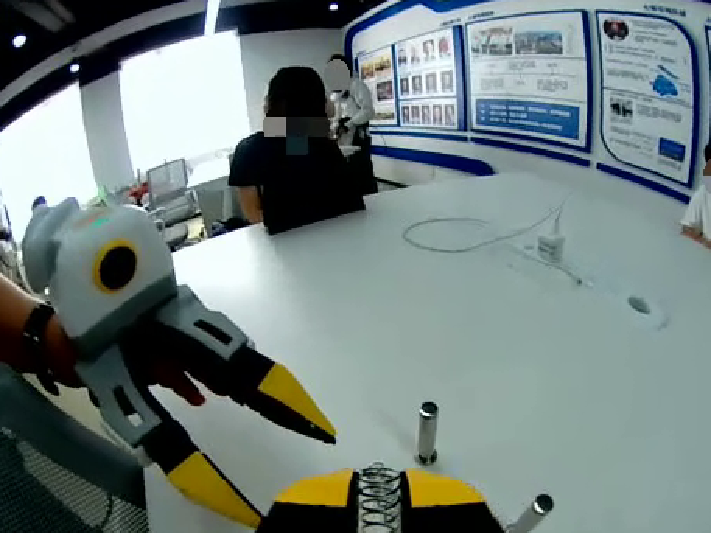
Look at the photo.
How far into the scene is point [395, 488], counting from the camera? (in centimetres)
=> 9.7cm.
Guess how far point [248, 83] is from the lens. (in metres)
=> 3.852m.
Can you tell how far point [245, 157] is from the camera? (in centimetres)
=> 96.8cm.
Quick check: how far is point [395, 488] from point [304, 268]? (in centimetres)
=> 42.8cm.
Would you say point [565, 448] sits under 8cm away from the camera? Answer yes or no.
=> No.
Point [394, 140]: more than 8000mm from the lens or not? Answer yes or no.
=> No.
